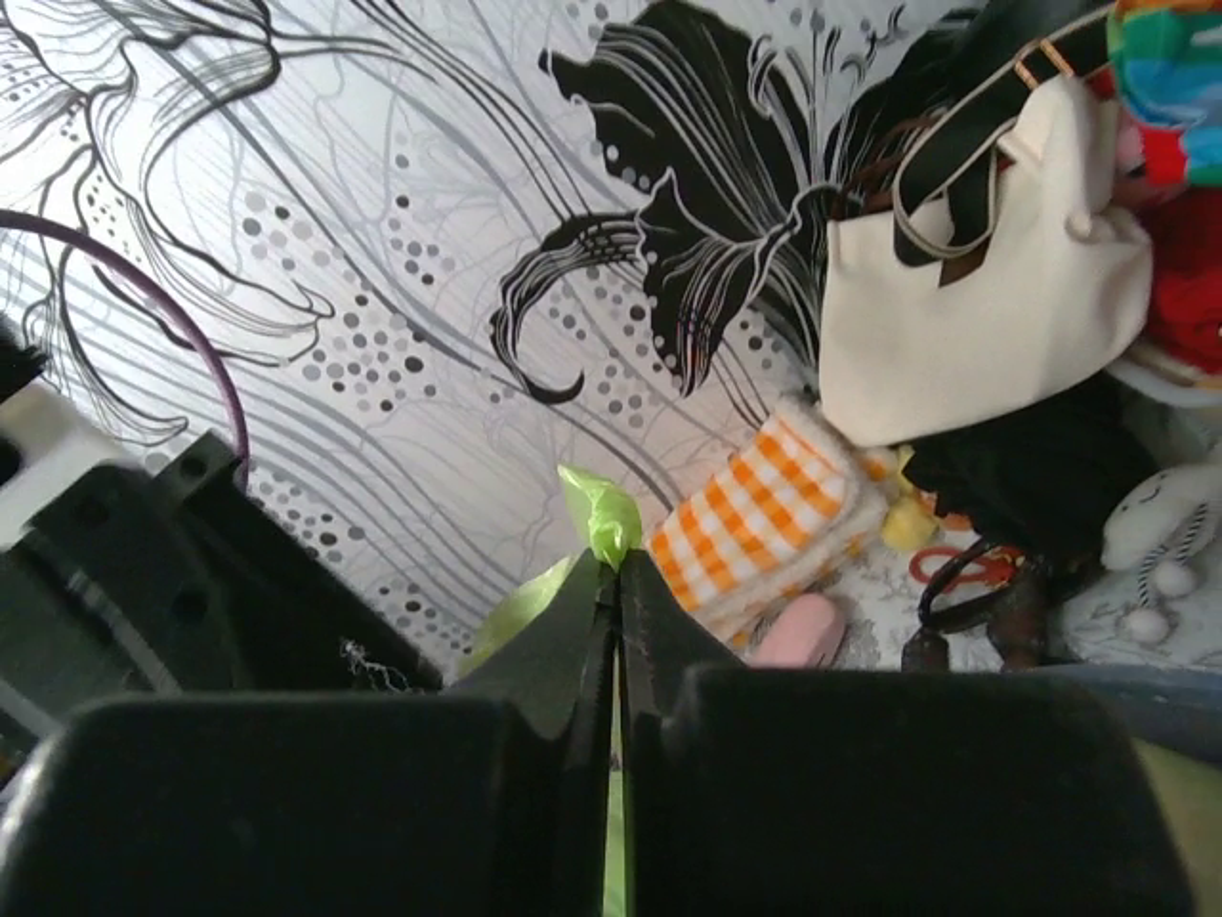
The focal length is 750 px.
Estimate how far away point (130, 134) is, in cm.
51.9
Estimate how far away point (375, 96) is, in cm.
55.1
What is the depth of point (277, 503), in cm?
68.1
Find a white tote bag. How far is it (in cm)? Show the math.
Location: (923, 358)
Edges: (821, 391), (1108, 202)
Size in pixels = √((1108 - 821)² + (391 - 202)²) = 344 px
Actual size ≈ 27.9 cm
Distance from the camera = focal length · actual size / size in pixels = 750 · 27.9 / 344 = 60.8 cm
